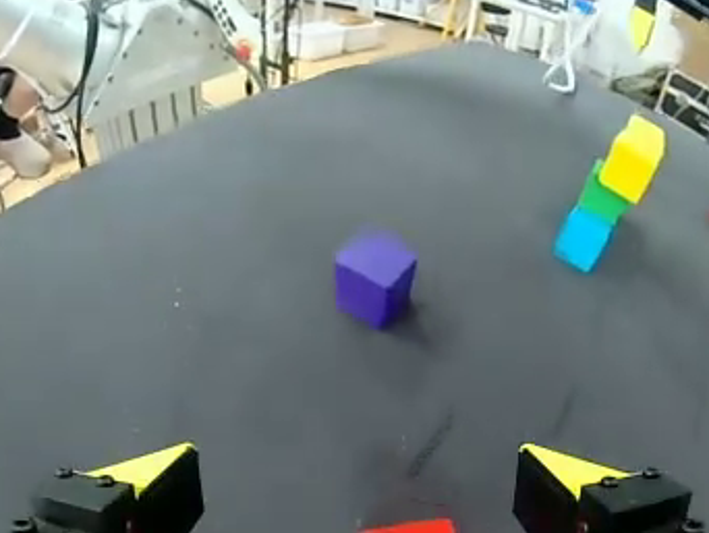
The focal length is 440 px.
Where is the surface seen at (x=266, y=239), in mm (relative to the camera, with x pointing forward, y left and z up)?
(260, 53, 16)

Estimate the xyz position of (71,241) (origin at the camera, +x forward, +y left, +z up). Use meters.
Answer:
(0.246, 0.187, 0.020)

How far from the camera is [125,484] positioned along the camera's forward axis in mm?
70

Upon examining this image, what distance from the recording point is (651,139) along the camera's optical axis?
0.791 feet

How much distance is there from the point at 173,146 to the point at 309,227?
165 mm

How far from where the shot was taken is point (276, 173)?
316mm

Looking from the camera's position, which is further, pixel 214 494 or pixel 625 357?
pixel 625 357

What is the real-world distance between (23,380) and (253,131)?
27.4 cm

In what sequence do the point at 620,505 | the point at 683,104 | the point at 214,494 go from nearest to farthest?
the point at 620,505, the point at 214,494, the point at 683,104

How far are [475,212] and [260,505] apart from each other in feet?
0.772

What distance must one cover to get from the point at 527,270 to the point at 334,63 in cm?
313.6

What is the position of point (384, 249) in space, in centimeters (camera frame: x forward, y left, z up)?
(21.2, -1.4, 0.8)

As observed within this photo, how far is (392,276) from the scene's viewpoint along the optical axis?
200mm

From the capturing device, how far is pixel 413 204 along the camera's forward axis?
0.301 metres

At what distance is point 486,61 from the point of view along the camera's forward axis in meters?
0.637

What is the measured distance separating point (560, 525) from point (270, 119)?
15.30 inches

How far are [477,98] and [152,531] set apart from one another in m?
0.523

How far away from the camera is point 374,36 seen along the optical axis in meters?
3.318

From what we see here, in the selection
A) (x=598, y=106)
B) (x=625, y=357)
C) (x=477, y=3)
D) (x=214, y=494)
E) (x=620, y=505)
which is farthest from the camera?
(x=477, y=3)

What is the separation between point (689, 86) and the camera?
260.7cm

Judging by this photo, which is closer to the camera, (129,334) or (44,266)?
(129,334)

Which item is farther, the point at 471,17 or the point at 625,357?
the point at 471,17

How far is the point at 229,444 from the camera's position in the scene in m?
0.163
